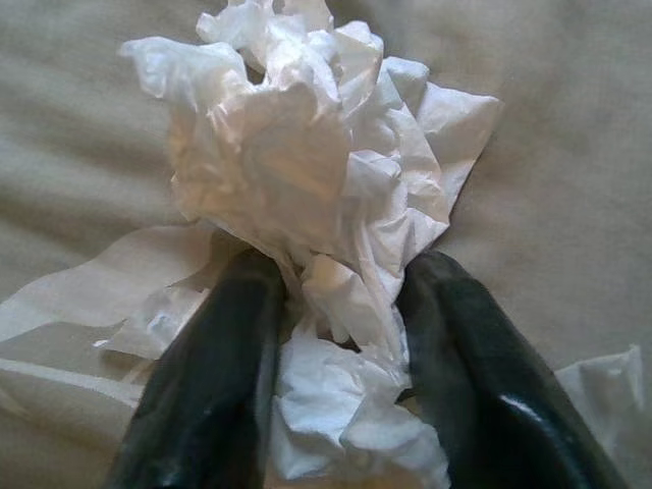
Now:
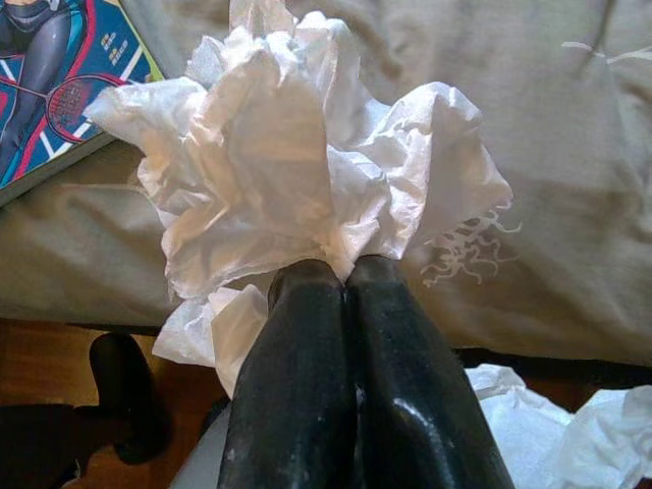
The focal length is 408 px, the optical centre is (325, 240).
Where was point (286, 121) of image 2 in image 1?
moved
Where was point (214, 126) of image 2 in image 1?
moved
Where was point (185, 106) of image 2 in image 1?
moved
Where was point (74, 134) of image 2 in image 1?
out of view
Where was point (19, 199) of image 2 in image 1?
out of view
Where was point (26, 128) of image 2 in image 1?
out of view
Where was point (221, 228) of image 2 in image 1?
moved
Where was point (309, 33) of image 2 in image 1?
moved
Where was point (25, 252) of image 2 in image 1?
out of view
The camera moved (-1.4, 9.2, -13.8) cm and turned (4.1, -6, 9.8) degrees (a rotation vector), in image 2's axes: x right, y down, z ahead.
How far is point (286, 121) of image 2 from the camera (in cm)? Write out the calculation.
Same point in image 1: it moved, so can't triangulate
Depth ≈ 8.3 cm
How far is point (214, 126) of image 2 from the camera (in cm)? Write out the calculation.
Same point in image 1: it moved, so can't triangulate
Depth ≈ 8.4 cm
